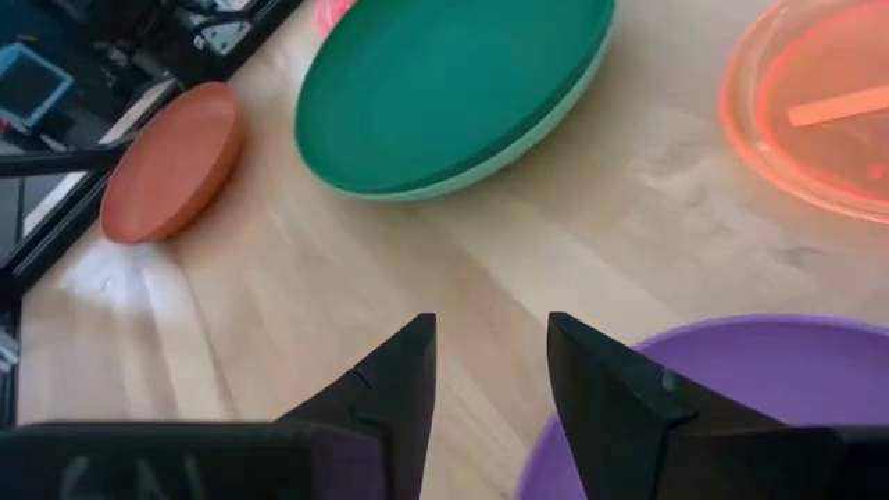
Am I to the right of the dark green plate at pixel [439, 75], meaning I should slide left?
yes
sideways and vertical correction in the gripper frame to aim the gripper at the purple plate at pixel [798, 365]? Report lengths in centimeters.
Move 12.3 centimeters right and 4.4 centimeters down.
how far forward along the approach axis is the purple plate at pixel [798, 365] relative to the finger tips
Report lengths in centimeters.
4.8 centimeters from the fingertips.
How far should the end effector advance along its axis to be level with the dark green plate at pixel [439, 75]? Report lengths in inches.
Estimated 11.0 inches.
